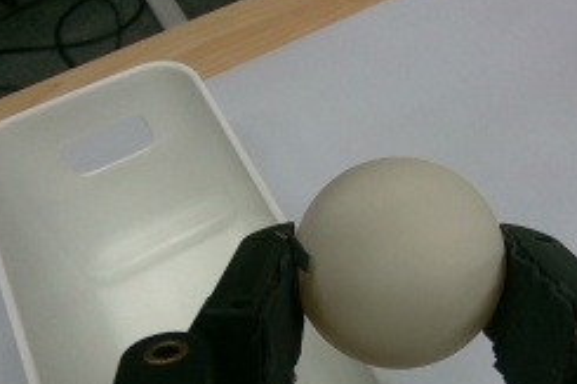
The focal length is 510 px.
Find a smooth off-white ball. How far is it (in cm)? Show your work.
Pixel: (399, 232)
Endpoints: (309, 262), (502, 262)
Apparent size = 502 - 309 = 193 px
True size ≈ 3.5 cm
Distance from the camera = focal length * true size / apparent size = 510 * 3.5 / 193 = 9.2 cm
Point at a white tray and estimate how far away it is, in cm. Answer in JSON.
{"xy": [121, 194], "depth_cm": 26.5}
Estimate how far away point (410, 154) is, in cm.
31.4
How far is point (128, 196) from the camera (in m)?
0.268
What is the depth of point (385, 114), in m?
0.332
